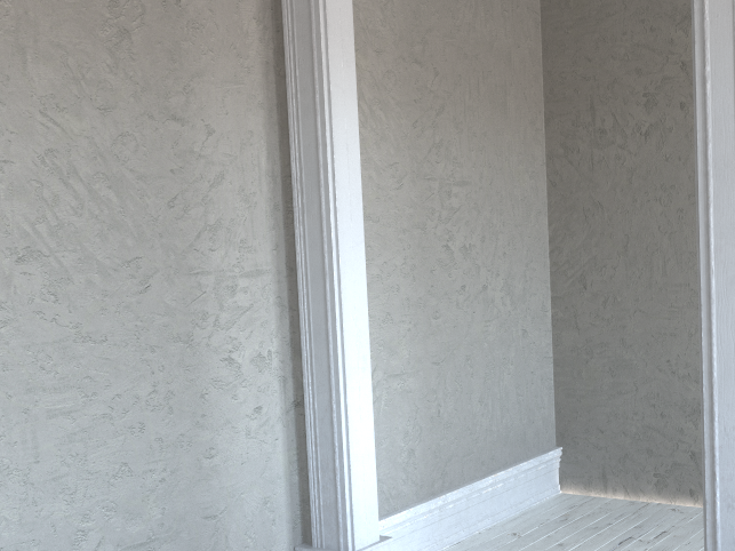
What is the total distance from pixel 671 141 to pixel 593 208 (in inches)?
24.3

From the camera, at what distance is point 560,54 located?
6114 mm

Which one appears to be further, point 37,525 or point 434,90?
point 434,90

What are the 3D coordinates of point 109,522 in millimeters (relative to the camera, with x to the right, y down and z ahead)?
(-903, 872, 3631)

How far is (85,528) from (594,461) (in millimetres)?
3469

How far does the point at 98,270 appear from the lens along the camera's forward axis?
364cm

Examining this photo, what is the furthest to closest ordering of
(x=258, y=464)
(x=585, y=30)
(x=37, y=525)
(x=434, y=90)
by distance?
(x=585, y=30) > (x=434, y=90) > (x=258, y=464) > (x=37, y=525)

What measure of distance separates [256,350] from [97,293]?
31.4 inches

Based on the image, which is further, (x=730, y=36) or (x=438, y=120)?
(x=438, y=120)

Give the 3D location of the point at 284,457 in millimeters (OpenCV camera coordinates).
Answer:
(-353, 775, 4327)

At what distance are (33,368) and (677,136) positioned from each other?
3.79 metres

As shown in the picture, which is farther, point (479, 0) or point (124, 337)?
point (479, 0)

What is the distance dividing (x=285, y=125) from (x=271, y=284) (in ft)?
2.20

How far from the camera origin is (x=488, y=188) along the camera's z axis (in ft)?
18.6

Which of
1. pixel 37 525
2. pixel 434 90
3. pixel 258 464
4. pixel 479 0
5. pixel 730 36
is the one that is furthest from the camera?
pixel 479 0

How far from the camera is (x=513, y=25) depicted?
5941mm

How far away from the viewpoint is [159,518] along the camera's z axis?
3.80m

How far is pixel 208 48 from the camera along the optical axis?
4.07m

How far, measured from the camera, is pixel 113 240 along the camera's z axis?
3692 mm

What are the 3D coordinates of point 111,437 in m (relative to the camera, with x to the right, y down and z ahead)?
(-0.90, 0.57, 3.65)

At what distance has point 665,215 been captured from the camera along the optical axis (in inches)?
226

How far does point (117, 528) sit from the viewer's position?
366cm

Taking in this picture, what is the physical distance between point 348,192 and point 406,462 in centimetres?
150
